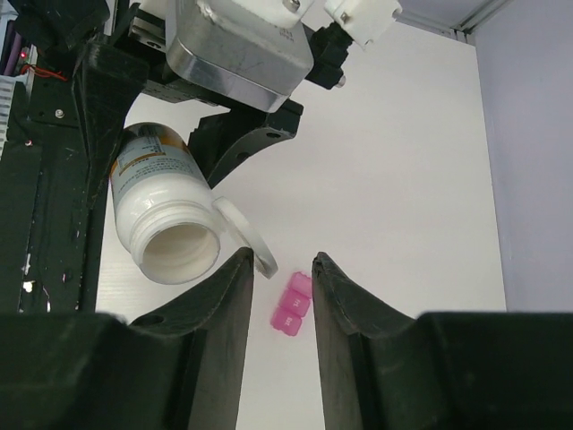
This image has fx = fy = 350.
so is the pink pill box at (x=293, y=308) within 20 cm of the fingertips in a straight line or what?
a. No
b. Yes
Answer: a
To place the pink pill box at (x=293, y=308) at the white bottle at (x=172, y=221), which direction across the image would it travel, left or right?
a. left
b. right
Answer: a
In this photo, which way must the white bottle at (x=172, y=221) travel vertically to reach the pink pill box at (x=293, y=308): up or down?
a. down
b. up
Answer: a
